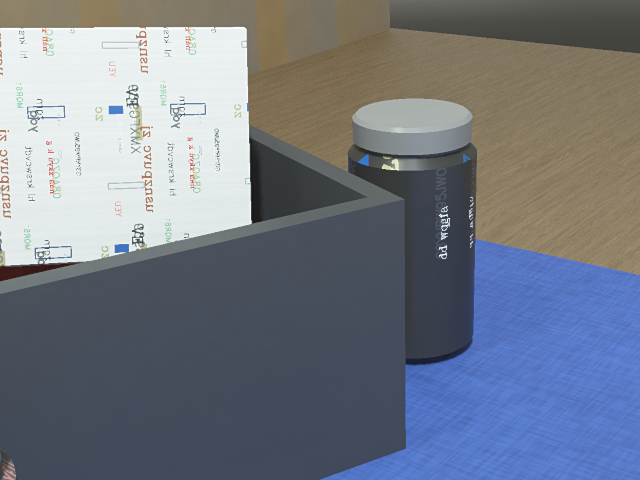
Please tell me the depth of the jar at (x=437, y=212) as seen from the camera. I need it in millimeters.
540

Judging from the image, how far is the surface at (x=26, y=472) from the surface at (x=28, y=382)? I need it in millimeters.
36

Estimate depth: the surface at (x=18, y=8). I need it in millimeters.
3636

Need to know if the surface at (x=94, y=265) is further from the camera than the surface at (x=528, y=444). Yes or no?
no

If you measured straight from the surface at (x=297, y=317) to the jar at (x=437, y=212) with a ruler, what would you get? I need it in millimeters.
123

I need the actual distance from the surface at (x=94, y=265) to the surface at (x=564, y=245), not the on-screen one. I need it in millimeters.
2479

